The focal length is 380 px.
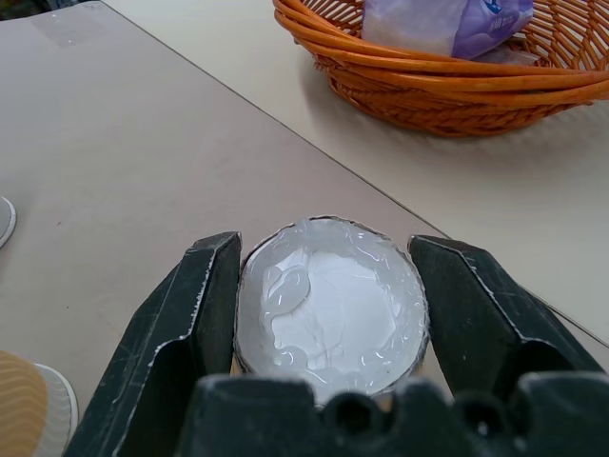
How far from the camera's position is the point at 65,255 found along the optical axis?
21.6 cm

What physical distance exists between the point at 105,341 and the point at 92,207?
0.102m

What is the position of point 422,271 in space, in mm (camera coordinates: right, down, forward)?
(33, 12, 101)

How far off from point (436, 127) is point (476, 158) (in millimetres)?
35

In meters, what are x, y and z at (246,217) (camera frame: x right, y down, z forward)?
(-0.033, -0.006, 0.232)

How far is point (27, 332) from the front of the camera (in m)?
0.183

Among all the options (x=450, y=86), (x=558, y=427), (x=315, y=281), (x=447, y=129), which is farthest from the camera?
(x=447, y=129)

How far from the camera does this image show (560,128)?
0.280m

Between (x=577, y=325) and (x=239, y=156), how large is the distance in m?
0.222

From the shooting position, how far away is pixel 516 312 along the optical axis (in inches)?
2.48

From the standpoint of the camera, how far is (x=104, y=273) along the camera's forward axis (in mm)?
206

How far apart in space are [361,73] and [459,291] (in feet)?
0.576

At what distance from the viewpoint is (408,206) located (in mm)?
232

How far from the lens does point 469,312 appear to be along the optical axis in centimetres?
7.4

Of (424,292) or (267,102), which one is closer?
(424,292)

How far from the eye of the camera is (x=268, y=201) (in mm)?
241

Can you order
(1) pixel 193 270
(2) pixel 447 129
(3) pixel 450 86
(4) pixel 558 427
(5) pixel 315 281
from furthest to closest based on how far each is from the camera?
(2) pixel 447 129 → (3) pixel 450 86 → (5) pixel 315 281 → (1) pixel 193 270 → (4) pixel 558 427

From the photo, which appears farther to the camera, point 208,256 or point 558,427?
point 208,256

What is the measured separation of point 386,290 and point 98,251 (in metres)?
0.184

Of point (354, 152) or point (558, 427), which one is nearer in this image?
point (558, 427)

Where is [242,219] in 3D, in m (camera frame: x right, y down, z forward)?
(-0.035, -0.005, 0.231)

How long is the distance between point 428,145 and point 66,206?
0.250 m

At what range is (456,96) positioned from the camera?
202 mm
